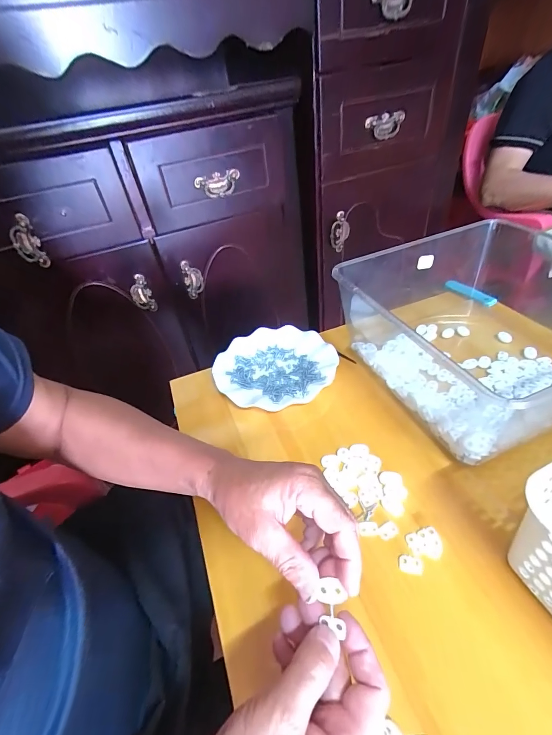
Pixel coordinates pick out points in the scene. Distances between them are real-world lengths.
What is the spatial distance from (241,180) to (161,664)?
73.7cm

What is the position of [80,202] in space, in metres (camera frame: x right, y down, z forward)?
(-0.341, -0.288, 0.592)

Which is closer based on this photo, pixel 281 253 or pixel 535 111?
pixel 281 253

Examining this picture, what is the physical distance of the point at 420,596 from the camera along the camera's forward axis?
302 mm

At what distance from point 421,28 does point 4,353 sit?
2.852 ft

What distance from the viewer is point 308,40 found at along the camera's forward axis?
49.3 cm

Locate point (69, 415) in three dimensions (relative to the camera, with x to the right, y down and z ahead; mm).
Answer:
(-214, 49, 351)

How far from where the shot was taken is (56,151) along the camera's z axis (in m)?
0.531

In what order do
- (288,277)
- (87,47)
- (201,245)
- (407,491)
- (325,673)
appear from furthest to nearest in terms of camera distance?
(288,277) → (201,245) → (87,47) → (407,491) → (325,673)

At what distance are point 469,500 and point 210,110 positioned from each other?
2.230ft

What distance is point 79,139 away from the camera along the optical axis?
53.5cm

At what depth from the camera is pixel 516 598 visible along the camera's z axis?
291mm

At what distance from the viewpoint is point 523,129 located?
3.030 ft

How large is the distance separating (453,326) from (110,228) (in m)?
0.644

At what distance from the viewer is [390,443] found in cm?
41.6

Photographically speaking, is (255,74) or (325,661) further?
(255,74)

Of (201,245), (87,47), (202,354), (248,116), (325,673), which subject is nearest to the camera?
(325,673)

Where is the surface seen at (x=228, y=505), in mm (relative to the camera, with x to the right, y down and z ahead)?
(-37, 108, 267)

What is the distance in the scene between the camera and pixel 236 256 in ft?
2.550

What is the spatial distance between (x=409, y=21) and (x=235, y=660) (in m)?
0.976

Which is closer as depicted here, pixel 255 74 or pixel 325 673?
pixel 325 673

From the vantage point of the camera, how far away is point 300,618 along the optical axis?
9.97 inches
